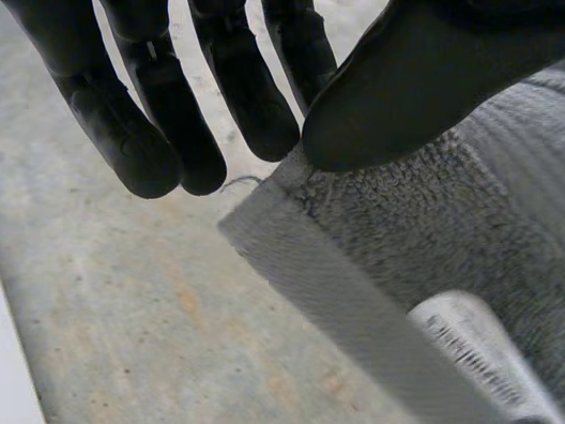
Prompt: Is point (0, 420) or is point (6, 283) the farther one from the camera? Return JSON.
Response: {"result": "point (6, 283)"}

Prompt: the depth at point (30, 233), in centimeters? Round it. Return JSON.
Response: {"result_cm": 63}

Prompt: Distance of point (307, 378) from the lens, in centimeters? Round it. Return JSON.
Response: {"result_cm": 49}

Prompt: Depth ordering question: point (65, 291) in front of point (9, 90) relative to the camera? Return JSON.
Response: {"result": true}

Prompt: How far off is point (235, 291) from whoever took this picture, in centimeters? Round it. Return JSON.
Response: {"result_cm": 54}

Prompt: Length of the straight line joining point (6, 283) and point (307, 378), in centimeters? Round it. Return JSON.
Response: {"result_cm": 46}

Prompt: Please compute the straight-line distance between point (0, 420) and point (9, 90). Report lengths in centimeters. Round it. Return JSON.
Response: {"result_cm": 58}

